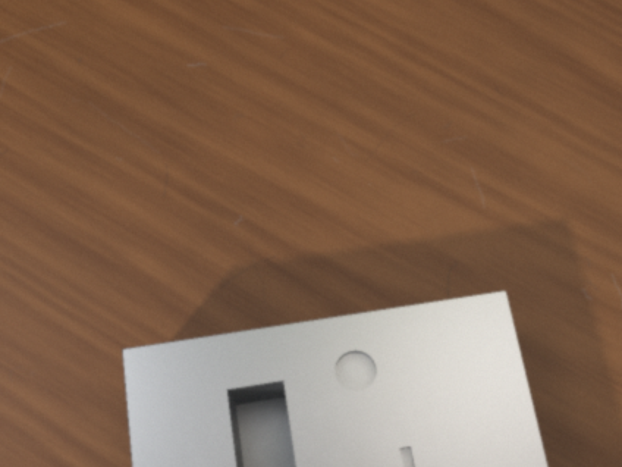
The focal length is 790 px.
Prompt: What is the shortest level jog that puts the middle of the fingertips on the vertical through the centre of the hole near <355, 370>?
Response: 2.6 inches.

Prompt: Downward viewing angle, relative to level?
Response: 67°.

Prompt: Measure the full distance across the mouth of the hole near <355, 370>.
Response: 0.6 inches.

